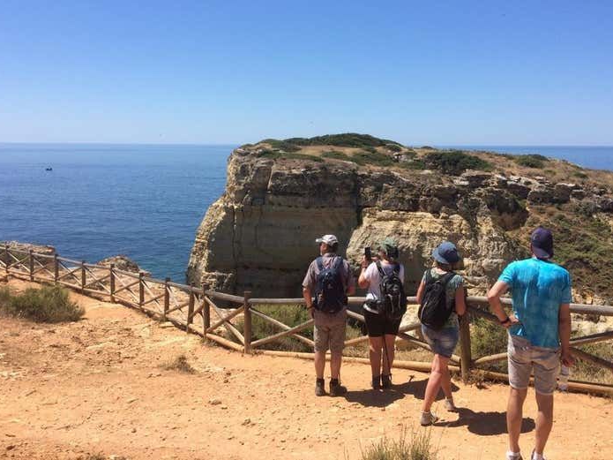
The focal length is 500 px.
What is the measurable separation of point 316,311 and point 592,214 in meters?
26.8

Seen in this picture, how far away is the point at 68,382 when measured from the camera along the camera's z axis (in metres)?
8.29

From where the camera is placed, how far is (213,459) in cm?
537

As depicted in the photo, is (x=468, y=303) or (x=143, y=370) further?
(x=143, y=370)

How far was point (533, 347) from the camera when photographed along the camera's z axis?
4.40m

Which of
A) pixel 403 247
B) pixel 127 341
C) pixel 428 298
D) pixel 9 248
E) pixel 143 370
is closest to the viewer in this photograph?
pixel 428 298

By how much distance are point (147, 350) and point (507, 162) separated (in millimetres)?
29635

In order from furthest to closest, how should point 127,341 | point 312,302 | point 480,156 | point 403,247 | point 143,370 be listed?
point 480,156
point 403,247
point 127,341
point 143,370
point 312,302

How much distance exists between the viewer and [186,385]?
7945mm

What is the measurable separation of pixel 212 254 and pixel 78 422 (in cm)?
2000

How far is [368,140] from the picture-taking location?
36.8 metres

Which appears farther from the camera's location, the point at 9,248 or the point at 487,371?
the point at 9,248

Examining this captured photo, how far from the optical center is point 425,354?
8.50 meters

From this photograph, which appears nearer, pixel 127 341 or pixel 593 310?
pixel 593 310

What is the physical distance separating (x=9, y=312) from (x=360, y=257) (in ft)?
49.6

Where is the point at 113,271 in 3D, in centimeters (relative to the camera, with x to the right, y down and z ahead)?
(-595, 128, 1571)

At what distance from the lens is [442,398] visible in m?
6.48

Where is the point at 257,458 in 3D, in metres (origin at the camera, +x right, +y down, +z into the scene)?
(-0.51, 2.42, 5.36)

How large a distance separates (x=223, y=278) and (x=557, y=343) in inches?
914

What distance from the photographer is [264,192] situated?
26.2m

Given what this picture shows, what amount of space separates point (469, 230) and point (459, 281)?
63.1 ft

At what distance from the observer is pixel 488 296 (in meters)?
4.58

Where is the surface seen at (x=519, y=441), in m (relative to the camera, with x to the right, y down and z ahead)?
(2.18, 2.16, 5.11)
